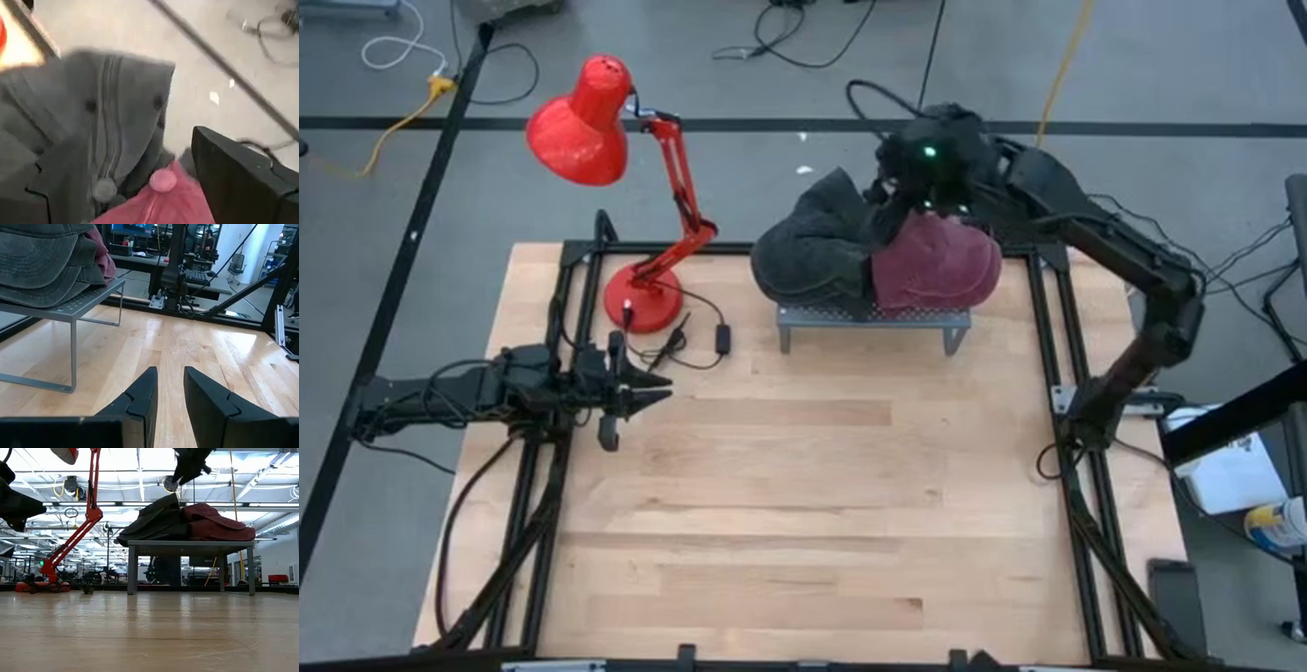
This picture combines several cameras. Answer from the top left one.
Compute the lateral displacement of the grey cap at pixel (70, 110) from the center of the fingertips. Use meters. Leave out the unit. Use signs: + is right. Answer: -0.043
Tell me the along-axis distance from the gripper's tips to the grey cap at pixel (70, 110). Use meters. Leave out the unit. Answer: 0.091
